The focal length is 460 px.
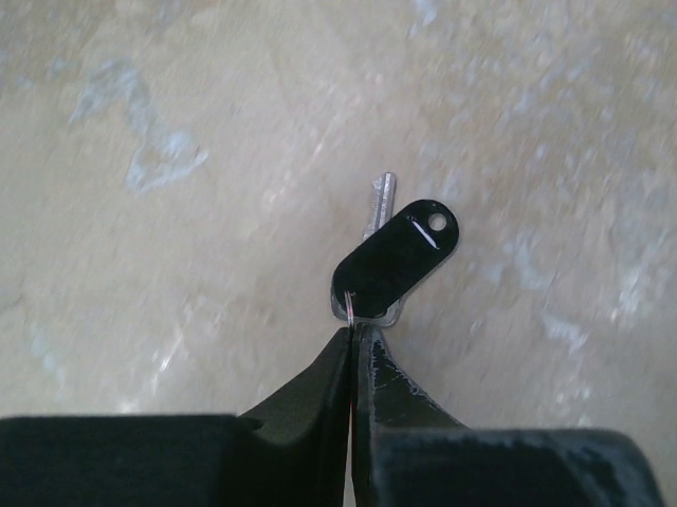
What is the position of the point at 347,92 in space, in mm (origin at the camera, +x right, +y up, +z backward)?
(4, 59, -167)

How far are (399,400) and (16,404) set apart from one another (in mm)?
156

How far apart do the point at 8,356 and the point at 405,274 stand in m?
0.148

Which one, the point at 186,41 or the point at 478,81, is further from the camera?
the point at 186,41

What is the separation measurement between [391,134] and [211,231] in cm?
7.4

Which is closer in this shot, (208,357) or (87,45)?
(208,357)

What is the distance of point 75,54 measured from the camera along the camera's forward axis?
0.619 ft

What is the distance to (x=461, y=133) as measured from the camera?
0.157 m

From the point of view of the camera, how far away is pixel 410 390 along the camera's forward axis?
93 millimetres

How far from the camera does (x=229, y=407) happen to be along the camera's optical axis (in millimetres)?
160

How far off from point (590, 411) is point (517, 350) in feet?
0.099

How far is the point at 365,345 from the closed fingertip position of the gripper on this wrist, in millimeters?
23

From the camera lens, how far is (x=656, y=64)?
14.8 centimetres

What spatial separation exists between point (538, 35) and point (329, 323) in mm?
127

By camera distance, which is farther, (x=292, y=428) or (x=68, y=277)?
(x=68, y=277)

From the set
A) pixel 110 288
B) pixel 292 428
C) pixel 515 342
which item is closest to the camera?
pixel 292 428

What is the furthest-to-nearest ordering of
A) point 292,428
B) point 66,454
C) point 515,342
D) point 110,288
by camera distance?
point 110,288, point 515,342, point 292,428, point 66,454

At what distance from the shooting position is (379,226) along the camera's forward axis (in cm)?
15.8

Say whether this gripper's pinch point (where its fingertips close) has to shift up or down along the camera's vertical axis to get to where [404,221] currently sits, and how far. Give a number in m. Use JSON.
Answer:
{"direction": "up", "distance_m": 0.036}

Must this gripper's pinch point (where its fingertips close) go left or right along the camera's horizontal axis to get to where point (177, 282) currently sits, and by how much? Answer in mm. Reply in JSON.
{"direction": "left", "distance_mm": 65}

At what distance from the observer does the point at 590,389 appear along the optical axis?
13.9 centimetres

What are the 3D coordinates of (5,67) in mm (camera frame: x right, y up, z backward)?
(-131, 74, -193)

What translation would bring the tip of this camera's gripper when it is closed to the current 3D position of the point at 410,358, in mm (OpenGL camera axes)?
(17, -10, -3)

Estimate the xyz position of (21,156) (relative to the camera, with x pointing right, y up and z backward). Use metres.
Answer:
(-0.121, 0.037, -0.187)

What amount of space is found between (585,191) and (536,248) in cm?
2.6

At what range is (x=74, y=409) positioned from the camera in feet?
0.557

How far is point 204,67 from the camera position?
178mm
